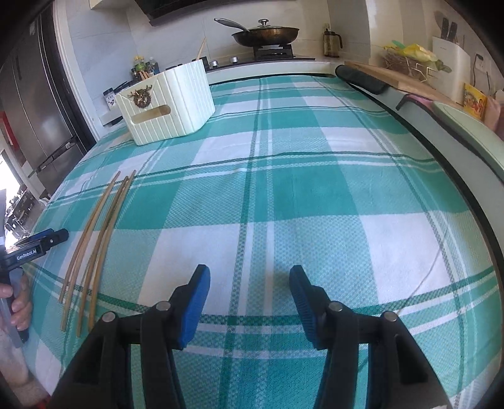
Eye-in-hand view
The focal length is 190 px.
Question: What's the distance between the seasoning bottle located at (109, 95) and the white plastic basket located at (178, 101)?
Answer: around 0.766 meters

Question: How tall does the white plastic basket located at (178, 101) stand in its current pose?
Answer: around 0.114 meters

